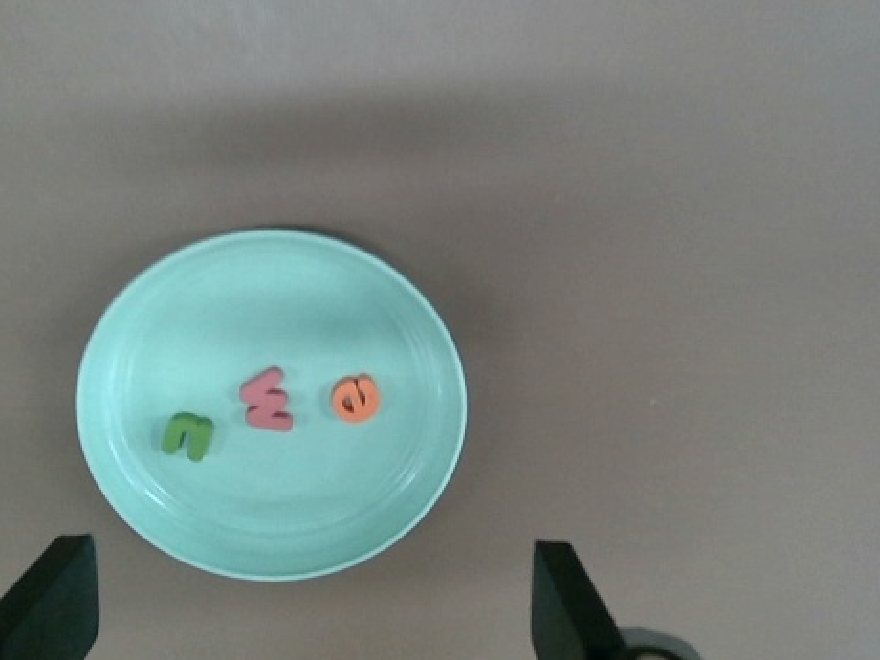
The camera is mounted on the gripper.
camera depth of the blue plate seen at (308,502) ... 41.6 centimeters
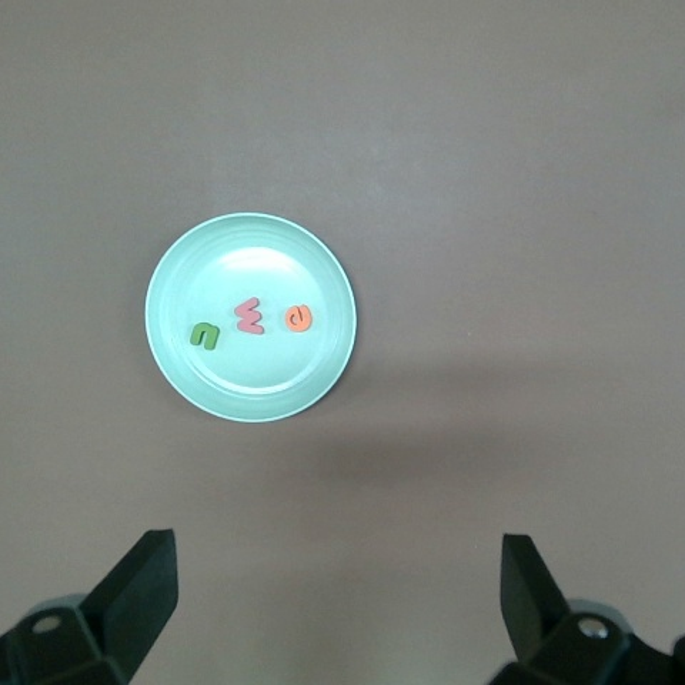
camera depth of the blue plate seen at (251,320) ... 53.8 centimeters
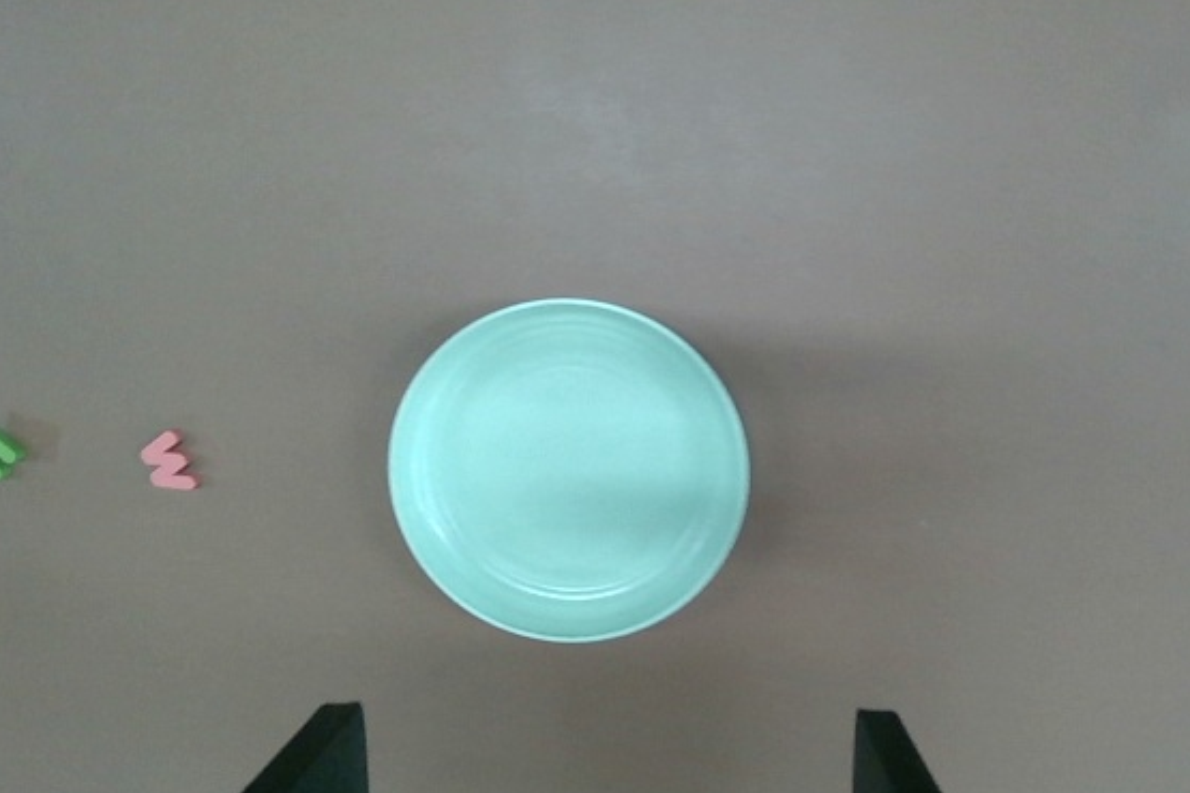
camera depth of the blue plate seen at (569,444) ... 47.8 centimeters
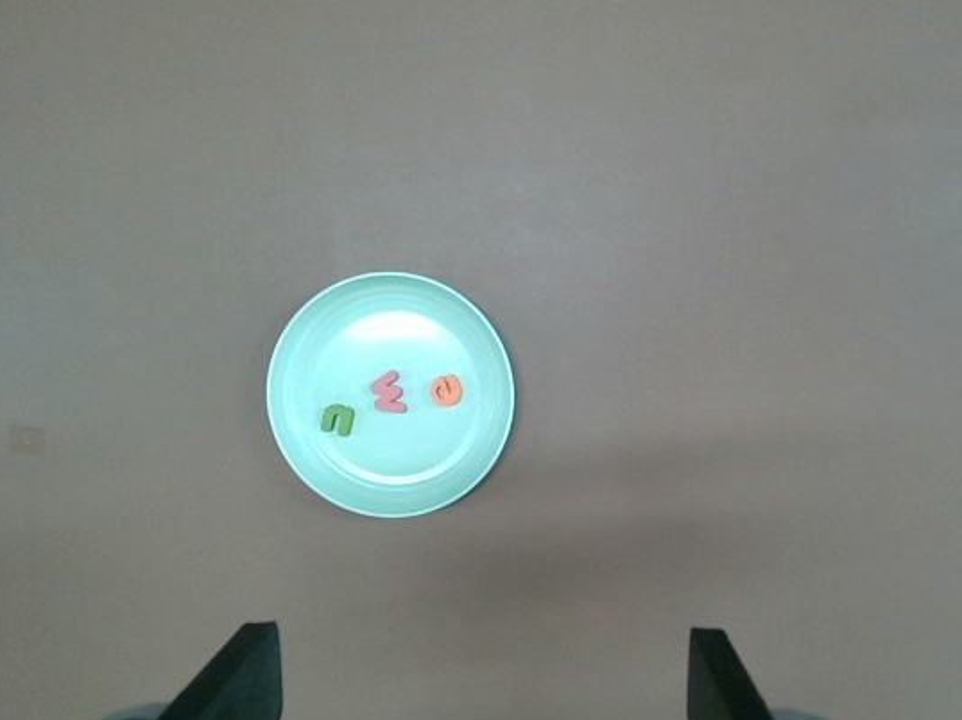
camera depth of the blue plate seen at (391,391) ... 57.5 centimeters
